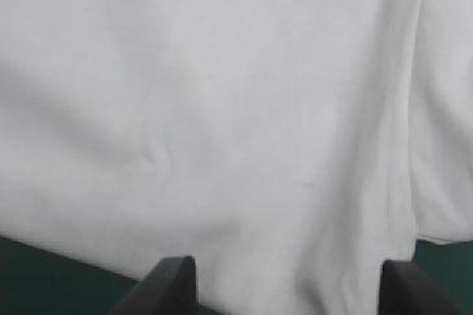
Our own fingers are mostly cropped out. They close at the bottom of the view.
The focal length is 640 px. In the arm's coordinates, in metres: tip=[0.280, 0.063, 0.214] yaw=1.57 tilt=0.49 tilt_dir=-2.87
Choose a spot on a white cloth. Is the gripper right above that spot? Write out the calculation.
White cloth: at (276, 67)
Where the gripper would land: (327, 255)
Offset right in the picture: about -0.021 m
Offset up in the picture: about 0.073 m
Picture right, in the arm's axes = (cos(yaw), sin(yaw)) = (cos(1.57), sin(1.57)) = (0.001, 1.000)
Picture up, in the arm's axes = (-sin(yaw), cos(yaw)) = (-1.000, 0.001)
Move = offset right * picture right + offset up * picture up = -0.021 * (0.001, 1.000) + 0.073 * (-1.000, 0.001) = (-0.073, -0.021) m
New position = tip + move = (0.280, 0.063) + (-0.073, -0.021) = (0.207, 0.042) m
Length of the move = sqrt((-0.073)^2 + (-0.021)^2) = 0.076 m
Lined up (within 0.02 m)? 0.076 >= 0.02, so no
